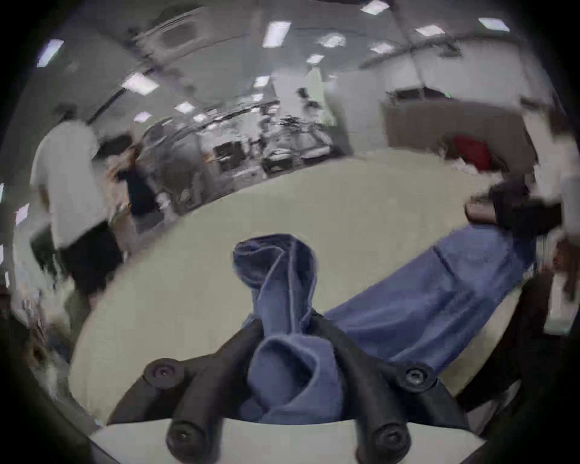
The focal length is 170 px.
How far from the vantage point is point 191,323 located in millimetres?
268

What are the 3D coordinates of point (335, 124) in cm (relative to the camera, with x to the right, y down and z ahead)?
(88.1, -211.1, 285.7)

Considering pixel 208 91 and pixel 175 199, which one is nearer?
pixel 175 199

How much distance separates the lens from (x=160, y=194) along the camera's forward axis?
1021 mm

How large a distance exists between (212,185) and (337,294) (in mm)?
1255

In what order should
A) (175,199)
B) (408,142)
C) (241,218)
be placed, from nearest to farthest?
(241,218) < (408,142) < (175,199)

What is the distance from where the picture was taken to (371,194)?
49.5 cm

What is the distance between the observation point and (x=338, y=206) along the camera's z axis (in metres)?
0.491

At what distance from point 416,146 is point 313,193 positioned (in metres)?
0.808

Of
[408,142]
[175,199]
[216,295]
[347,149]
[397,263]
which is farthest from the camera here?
[347,149]

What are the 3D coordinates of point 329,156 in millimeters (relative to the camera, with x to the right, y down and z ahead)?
(679, -1332, 2796)

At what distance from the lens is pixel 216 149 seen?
6.534 meters

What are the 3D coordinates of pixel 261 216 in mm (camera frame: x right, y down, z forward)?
(-102, -58, 600)

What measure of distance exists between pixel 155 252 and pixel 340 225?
845 mm

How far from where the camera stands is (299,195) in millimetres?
656

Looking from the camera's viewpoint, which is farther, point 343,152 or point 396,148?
point 343,152

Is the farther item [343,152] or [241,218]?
[343,152]

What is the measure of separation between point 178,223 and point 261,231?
841mm

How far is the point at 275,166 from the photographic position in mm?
3560

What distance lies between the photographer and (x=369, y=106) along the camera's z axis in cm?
247.3

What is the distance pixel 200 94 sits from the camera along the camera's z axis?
5175 millimetres

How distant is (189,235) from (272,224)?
0.437 m

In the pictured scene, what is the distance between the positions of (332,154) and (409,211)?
2.794 m
